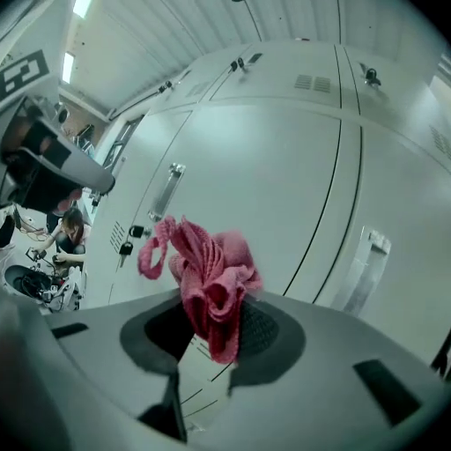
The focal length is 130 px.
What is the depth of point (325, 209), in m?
0.116
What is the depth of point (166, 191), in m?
0.225
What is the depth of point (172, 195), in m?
0.217
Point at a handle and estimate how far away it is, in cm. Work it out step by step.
Position in the image: (156, 213)
Edge pixels: (153, 220), (179, 164)
Apparent size = √((179 − 153)² + (220 − 164)²) = 62 px
Real size ≈ 11.1 cm
Distance from the camera = focal length × real size ÷ apparent size = 130 × 11.1 ÷ 62 = 23.3 cm
